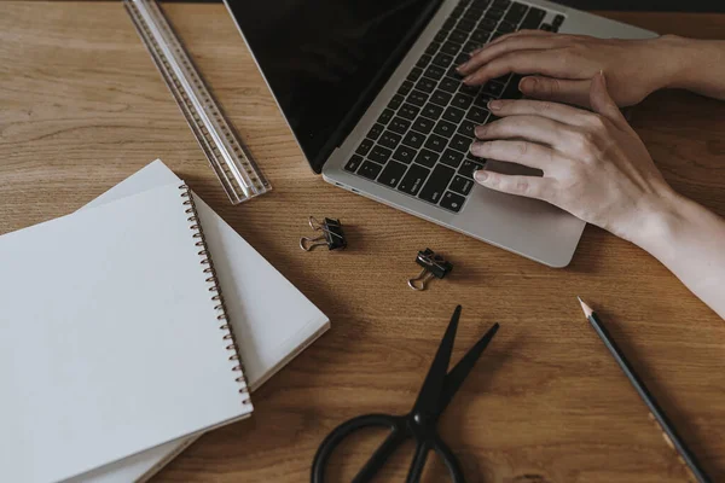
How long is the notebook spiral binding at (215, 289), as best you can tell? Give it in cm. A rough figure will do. 18 centimeters
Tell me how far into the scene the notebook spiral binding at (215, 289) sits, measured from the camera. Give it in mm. 706 millimeters
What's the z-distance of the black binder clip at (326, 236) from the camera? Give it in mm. 755 millimeters
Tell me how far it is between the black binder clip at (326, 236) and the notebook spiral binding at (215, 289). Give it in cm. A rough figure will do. 10 centimeters
